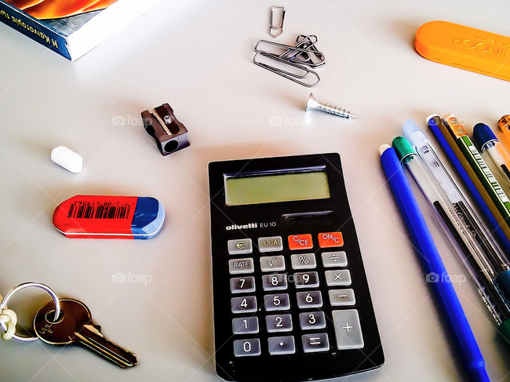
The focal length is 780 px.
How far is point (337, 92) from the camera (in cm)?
41.4
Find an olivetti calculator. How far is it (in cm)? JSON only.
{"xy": [287, 273], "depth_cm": 33.2}
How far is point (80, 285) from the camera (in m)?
0.34
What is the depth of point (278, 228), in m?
0.34
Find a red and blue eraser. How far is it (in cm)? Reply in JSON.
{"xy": [109, 216], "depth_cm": 34.9}
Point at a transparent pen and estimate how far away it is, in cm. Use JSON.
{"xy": [490, 294], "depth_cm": 33.2}
